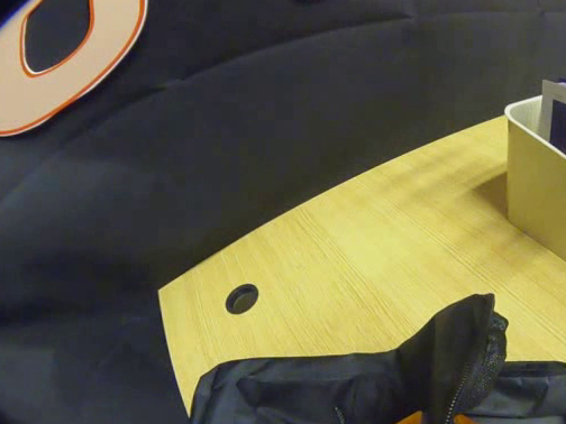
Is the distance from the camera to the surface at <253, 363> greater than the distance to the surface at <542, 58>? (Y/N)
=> N
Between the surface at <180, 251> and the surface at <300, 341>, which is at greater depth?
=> surface at <180, 251>
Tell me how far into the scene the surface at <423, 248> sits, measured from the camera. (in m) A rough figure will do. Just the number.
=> 0.48
